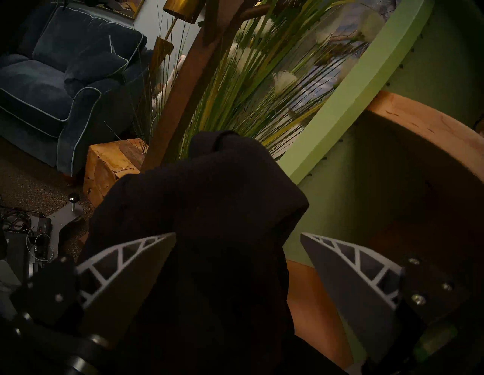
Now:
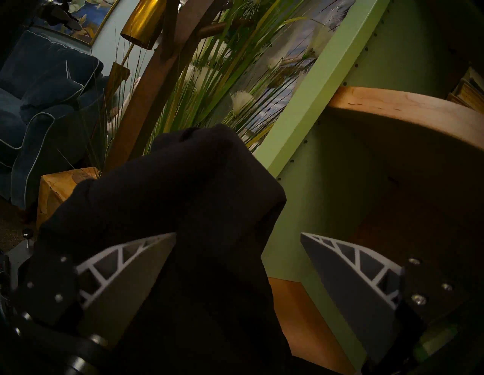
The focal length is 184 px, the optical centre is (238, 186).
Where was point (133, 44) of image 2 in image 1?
[176, 18]
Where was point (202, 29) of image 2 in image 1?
[245, 10]
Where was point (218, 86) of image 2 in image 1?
[260, 68]
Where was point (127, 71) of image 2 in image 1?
[171, 45]
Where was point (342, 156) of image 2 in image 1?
[379, 158]
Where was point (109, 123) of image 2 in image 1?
[154, 99]
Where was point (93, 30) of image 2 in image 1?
[135, 4]
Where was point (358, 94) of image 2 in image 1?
[397, 103]
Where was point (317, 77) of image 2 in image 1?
[359, 78]
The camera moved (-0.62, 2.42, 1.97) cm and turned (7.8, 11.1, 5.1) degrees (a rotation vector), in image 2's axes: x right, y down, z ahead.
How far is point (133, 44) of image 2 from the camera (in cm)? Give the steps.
In image 1: (176, 18)
Lens distortion: too large to triangulate
Estimated depth ≈ 94.3 cm
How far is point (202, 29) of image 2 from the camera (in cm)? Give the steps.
In image 1: (245, 10)
Lens distortion: too large to triangulate
Estimated depth ≈ 37.0 cm
